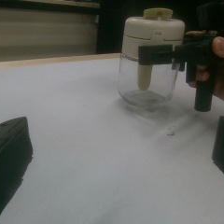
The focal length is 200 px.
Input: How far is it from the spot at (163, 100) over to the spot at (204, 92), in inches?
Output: About 2.3 inches apart.
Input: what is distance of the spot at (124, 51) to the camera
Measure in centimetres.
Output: The camera is 28.1 centimetres from the spot at (124, 51).
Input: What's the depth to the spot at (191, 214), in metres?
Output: It's about 0.177 metres away.
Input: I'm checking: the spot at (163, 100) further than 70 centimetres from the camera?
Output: no
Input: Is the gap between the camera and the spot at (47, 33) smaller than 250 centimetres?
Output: yes
